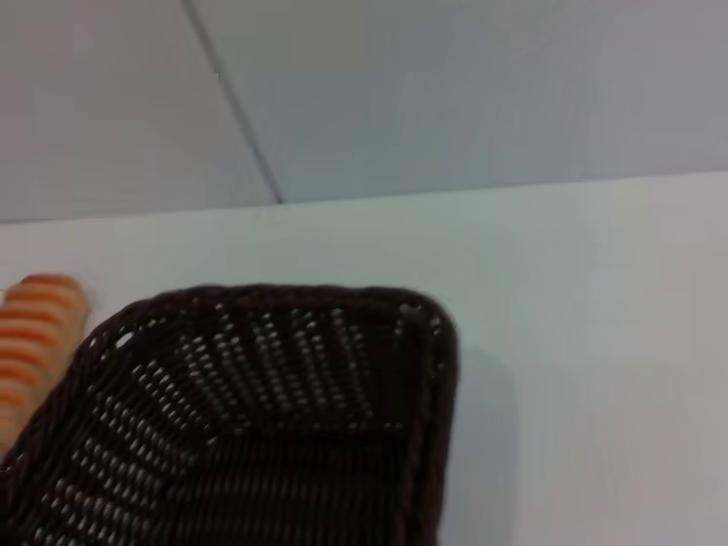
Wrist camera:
depth from camera for the spot at (54, 298)
(in inches) Reply in plain English.
Answer: I'd say 19.9 in.
depth from camera for the spot at (231, 67)
(in inches) Reply in plain English.
Answer: I'd say 18.6 in.
depth from camera for the black basket seen at (263, 421)
(in inches) Reply in plain English.
Answer: I'd say 17.6 in.
depth from camera for the long bread seen at (33, 340)
(in inches) Reply in plain English.
Answer: I'd say 18.7 in.
depth from camera for the spot at (42, 176)
(in inches) Reply in plain English.
Answer: I'd say 22.6 in.
